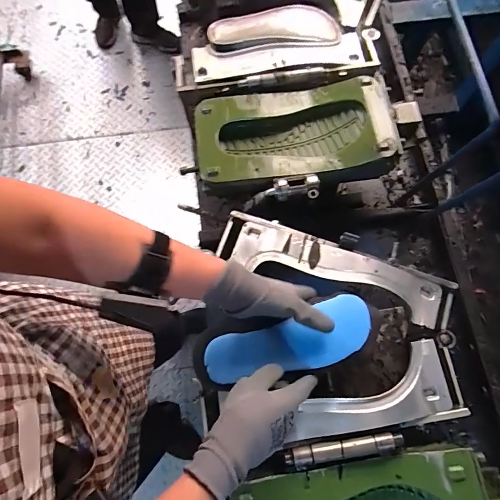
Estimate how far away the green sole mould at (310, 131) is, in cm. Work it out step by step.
Edge pixels: (195, 154), (397, 125)
Physical size ≈ 35.7 cm
Apparent size = √((397 - 195)² + (154 - 125)²) = 204 px
Focal length ≈ 350 px
Depth = focal length × physical size / apparent size = 350 × 35.7 / 204 = 61.3 cm
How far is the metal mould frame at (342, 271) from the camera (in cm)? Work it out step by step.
Edge pixels: (231, 215), (468, 413)
Physical size ≈ 46.7 cm
Apparent size = √((468 - 231)² + (413 - 215)²) = 309 px
Depth = focal length × physical size / apparent size = 350 × 46.7 / 309 = 52.9 cm
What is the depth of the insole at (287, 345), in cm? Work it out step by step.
Edge pixels: (206, 374), (370, 317)
Physical size ≈ 24.3 cm
Apparent size = √((370 - 206)² + (374 - 317)²) = 174 px
Depth = focal length × physical size / apparent size = 350 × 24.3 / 174 = 48.9 cm
